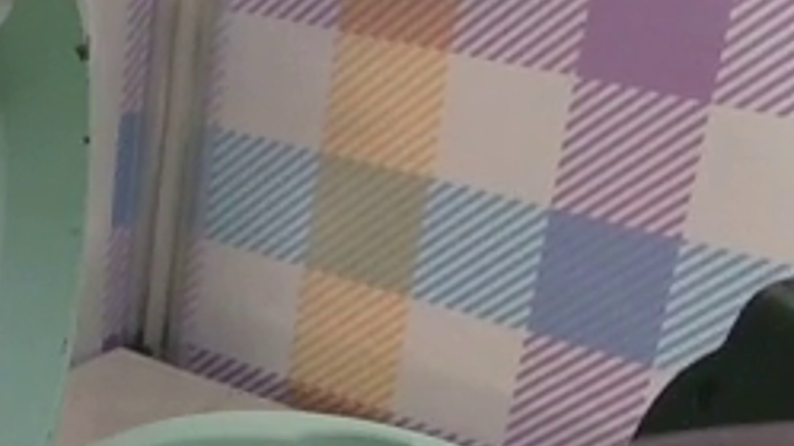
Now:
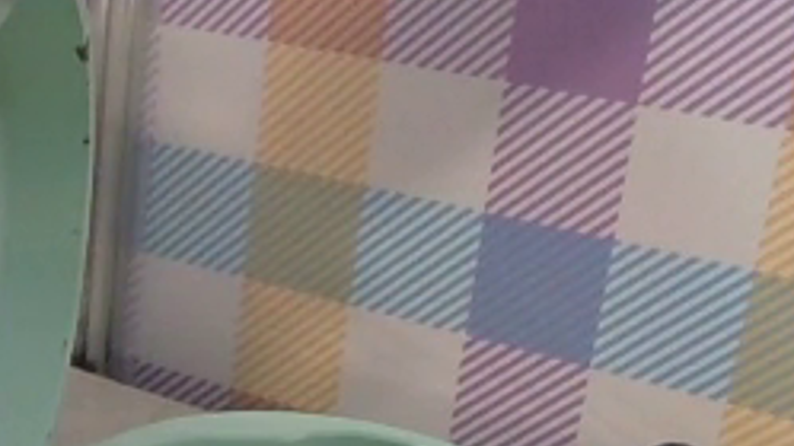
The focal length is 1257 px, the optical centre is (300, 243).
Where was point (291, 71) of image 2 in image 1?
[359, 61]
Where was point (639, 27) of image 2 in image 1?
[715, 24]
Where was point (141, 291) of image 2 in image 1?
[201, 277]
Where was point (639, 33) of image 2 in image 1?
[715, 30]
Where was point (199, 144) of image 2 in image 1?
[264, 132]
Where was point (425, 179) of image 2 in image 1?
[491, 173]
